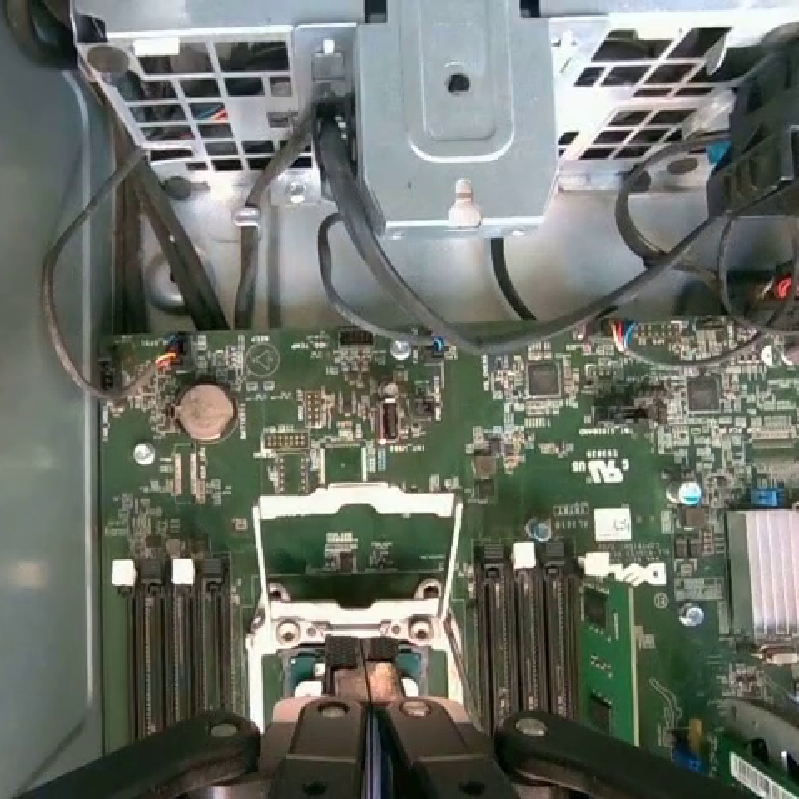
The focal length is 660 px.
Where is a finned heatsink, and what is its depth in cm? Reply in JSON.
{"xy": [791, 568], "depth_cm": 22.5}
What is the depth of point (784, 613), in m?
0.224
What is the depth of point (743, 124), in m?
0.190
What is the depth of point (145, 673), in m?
0.233
